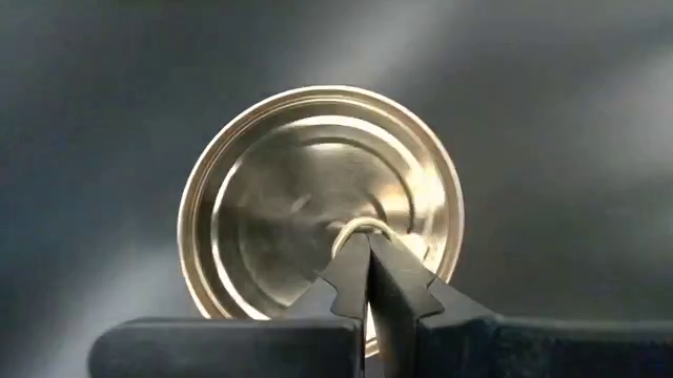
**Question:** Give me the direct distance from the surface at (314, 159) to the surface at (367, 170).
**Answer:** Roughly 0.8 inches.

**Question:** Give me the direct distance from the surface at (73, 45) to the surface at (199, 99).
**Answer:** Roughly 1.7 inches.

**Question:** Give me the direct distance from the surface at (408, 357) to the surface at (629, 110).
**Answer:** Roughly 6.8 inches.

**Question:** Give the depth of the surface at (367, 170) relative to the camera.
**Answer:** The surface at (367, 170) sits about 5.0 inches away.

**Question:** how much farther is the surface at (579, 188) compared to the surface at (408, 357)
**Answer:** By about 3.9 inches.

